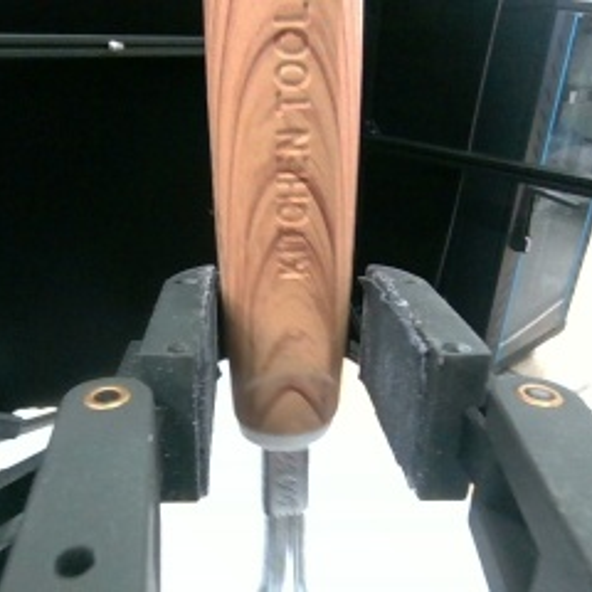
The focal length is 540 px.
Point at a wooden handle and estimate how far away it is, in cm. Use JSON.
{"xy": [284, 43], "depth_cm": 8.0}
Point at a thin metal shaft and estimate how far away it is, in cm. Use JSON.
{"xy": [284, 474], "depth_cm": 11.3}
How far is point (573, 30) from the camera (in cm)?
130.6
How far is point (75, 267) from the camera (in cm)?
118.5
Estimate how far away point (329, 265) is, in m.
0.091
